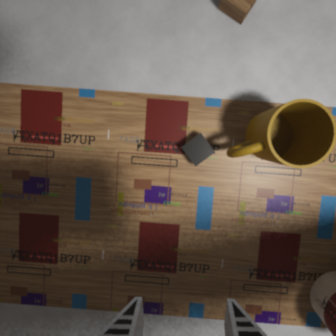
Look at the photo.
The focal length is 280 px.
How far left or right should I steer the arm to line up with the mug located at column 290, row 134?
right: 0.141 metres
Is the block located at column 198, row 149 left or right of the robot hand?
right
